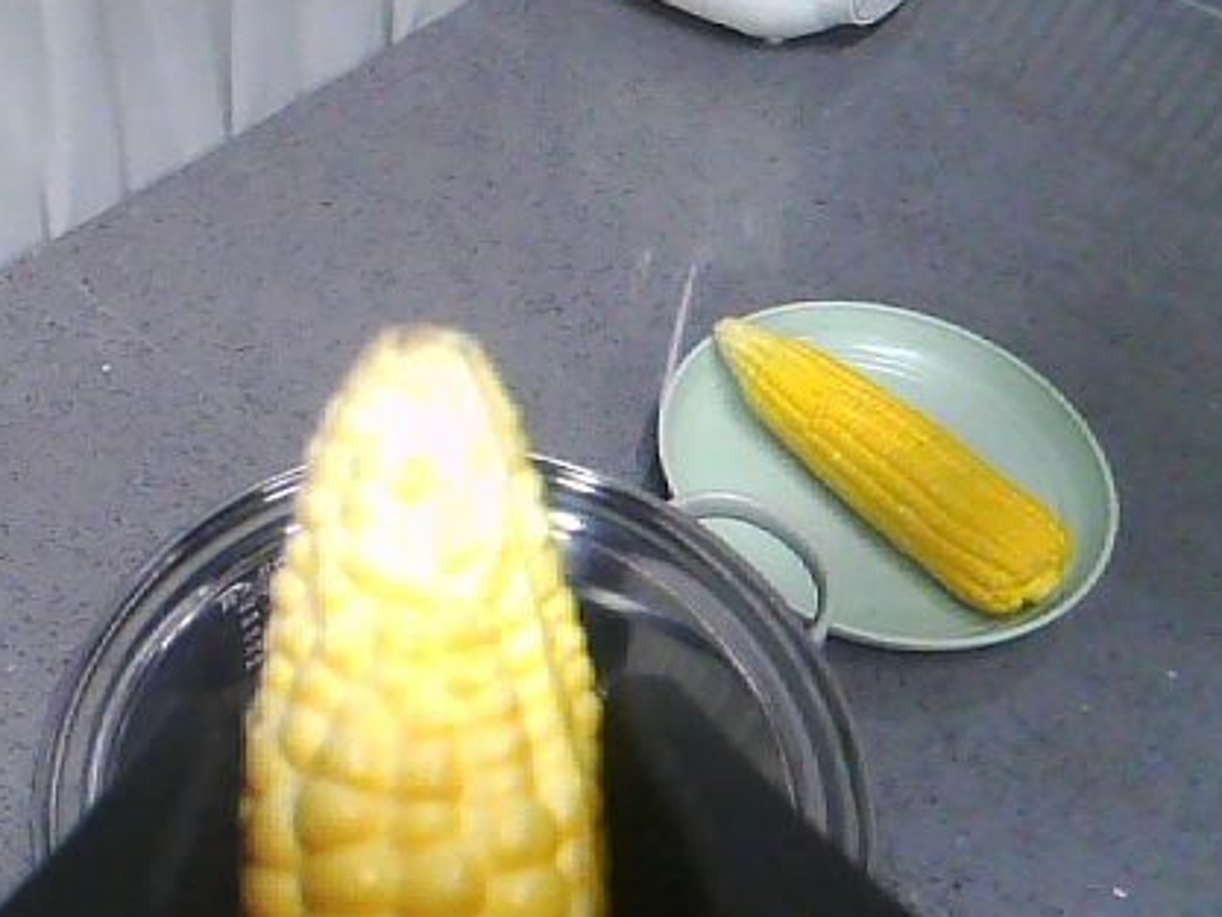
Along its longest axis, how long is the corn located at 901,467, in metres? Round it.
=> About 0.18 metres.
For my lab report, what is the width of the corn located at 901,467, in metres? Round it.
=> About 0.05 metres.
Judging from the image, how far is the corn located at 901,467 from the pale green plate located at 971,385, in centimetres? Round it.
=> 10 centimetres
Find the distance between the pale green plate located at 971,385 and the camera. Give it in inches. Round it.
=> Around 27 inches.
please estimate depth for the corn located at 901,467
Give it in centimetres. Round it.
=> Maybe 61 centimetres.
